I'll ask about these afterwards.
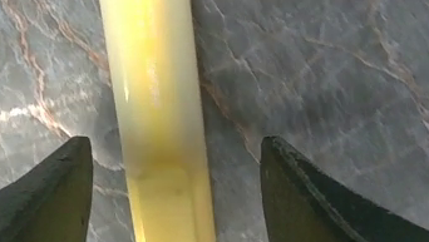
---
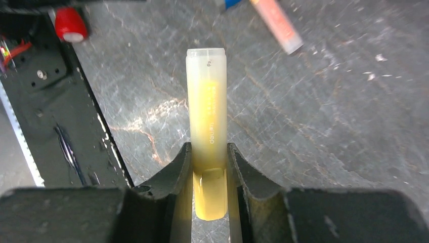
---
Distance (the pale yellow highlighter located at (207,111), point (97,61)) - 25.3 cm
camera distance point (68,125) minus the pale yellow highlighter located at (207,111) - 17.9 cm
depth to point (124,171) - 29.6 cm
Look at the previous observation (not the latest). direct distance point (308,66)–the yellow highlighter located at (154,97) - 4.5 cm
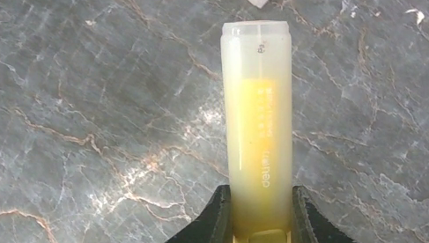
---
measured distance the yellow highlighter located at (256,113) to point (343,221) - 14.1 cm
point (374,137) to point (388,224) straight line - 5.6 cm
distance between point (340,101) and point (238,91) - 13.5 cm
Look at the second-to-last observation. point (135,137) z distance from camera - 29.5 cm
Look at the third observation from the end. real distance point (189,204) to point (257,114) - 3.2 cm
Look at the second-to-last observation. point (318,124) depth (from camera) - 26.8 cm
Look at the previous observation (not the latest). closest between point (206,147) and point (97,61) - point (206,147)
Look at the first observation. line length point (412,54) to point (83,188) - 9.7 cm
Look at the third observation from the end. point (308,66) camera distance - 15.5 cm
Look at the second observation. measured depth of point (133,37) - 30.0 cm
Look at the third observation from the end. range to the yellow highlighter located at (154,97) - 14.3 cm
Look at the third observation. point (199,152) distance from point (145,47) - 8.2 cm
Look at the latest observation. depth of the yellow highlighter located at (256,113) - 12.4 cm
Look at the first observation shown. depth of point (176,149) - 14.7 cm
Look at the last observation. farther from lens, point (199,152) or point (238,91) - point (199,152)
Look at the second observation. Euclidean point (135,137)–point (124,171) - 4.9 cm
